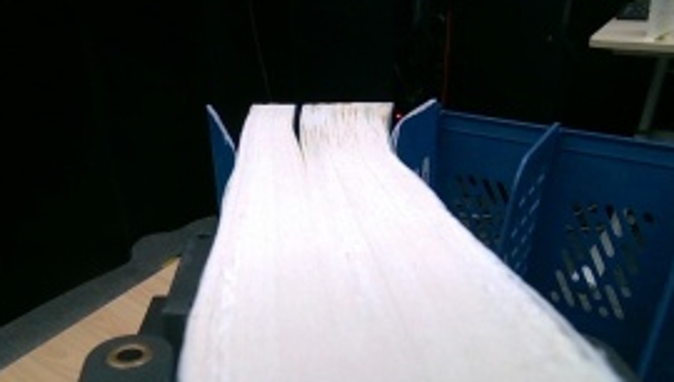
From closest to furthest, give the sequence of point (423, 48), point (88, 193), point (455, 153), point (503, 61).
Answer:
point (455, 153) < point (88, 193) < point (503, 61) < point (423, 48)

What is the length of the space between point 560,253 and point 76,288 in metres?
1.512

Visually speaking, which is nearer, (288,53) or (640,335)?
(640,335)

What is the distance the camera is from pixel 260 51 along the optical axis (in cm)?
159.2

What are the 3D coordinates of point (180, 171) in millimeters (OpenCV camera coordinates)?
(-510, -66, 1732)

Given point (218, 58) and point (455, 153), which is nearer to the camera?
point (455, 153)

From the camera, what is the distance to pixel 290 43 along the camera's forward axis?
159.4 cm

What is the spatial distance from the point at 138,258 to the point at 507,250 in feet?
5.077

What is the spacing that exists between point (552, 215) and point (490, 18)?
1.582 meters

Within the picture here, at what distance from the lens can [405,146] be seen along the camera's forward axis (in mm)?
376

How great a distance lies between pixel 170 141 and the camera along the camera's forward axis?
1.665 metres

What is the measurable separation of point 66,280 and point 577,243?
1498 mm

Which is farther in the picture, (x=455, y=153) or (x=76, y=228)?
(x=76, y=228)

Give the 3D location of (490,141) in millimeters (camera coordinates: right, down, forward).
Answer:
(108, -35, 405)

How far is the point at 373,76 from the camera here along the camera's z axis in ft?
5.550

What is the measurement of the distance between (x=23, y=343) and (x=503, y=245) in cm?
143.2

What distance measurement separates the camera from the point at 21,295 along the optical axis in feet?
4.655

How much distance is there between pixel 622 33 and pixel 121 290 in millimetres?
1498

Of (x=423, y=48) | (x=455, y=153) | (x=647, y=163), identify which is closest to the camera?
(x=647, y=163)

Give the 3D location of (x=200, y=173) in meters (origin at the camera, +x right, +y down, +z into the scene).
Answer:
(-0.462, -0.060, 1.804)

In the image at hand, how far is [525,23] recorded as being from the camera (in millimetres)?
1715

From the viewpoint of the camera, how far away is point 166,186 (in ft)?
5.591

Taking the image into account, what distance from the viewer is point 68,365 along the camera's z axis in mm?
549
